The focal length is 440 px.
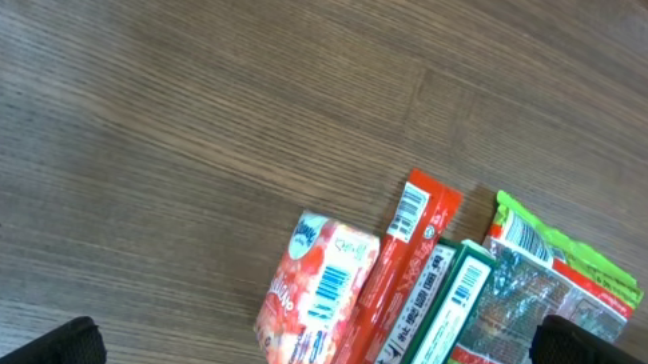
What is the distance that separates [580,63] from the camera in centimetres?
29.0

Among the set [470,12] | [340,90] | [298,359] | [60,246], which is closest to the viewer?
[298,359]

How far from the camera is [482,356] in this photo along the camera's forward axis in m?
0.256

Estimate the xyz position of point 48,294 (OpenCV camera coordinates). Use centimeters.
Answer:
(-13.4, 5.5, 20.8)

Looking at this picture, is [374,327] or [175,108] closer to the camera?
[175,108]

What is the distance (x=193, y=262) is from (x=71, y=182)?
71 mm

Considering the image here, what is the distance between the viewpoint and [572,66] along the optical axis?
11.37 inches

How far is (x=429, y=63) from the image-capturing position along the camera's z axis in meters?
0.259

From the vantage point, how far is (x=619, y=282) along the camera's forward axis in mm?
294

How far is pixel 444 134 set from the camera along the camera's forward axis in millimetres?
264

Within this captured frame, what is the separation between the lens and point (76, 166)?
0.684 feet

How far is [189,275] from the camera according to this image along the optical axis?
226mm

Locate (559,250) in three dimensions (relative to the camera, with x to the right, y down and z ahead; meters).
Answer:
(0.147, 0.043, 0.271)

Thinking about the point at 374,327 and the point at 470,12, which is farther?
the point at 470,12

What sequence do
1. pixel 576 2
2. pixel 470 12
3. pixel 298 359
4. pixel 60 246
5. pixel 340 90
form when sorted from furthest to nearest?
pixel 576 2 → pixel 470 12 → pixel 340 90 → pixel 60 246 → pixel 298 359

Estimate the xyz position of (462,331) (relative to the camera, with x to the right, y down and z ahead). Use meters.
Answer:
(0.075, 0.081, 0.234)

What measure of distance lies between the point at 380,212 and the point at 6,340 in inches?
7.90

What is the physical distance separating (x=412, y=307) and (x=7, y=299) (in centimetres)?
20.4

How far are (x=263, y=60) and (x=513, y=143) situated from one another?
16.5 cm

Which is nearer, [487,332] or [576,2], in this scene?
[487,332]

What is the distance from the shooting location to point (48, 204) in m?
0.206

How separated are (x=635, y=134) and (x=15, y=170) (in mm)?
382

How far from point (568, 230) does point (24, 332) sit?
0.326 metres
